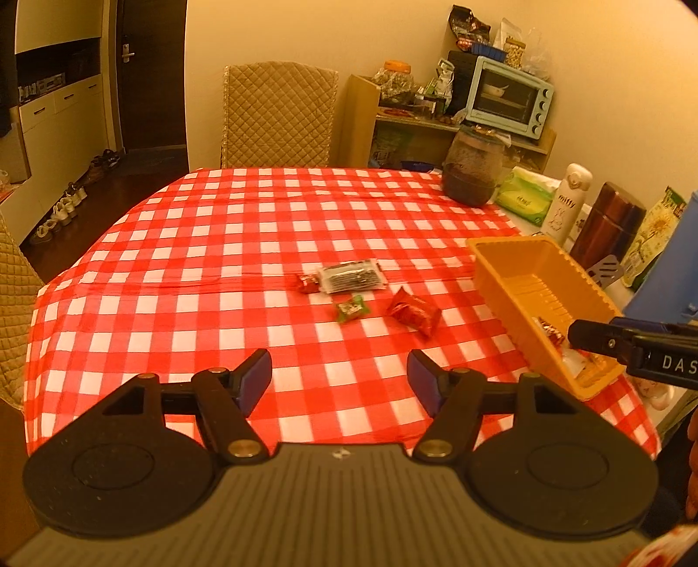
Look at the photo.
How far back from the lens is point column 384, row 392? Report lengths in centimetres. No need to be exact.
31 cm.

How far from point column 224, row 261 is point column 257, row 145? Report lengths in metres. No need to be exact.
0.86 m.

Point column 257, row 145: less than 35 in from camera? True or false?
False.

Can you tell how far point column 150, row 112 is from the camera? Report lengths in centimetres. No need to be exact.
233 cm.

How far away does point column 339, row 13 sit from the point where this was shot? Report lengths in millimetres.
1029 mm.

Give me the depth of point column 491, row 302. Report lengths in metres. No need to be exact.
0.41 m.

